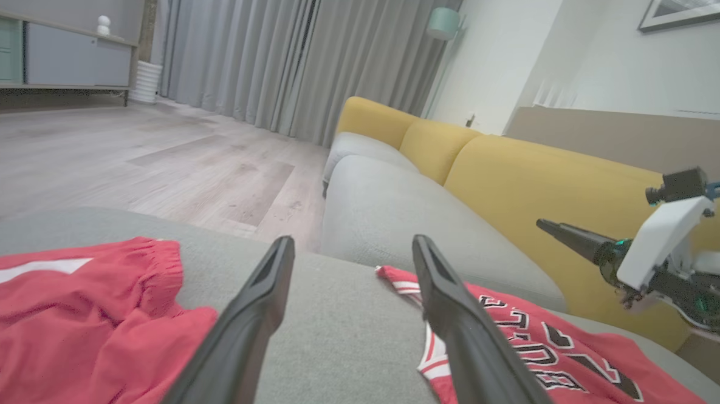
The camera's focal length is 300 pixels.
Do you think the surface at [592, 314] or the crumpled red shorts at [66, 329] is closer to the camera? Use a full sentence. The surface at [592, 314] and the crumpled red shorts at [66, 329] differ in depth, and the closer of them is the crumpled red shorts at [66, 329].
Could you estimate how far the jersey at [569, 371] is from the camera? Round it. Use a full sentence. The estimated depth of the jersey at [569, 371] from the camera is 0.3 meters.
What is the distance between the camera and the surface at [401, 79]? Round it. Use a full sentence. Relative to the camera, the surface at [401, 79] sits at a depth of 3.5 meters.
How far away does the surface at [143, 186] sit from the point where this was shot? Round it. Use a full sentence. The surface at [143, 186] lies at roughly 1.2 meters from the camera.
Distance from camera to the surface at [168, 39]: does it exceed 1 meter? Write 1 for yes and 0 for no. 1
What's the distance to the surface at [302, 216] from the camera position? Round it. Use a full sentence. The estimated depth of the surface at [302, 216] from the camera is 1.4 meters.
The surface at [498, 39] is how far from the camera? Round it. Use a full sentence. The z-distance from the camera to the surface at [498, 39] is 2.3 meters.
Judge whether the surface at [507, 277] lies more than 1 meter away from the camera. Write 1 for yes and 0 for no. 0
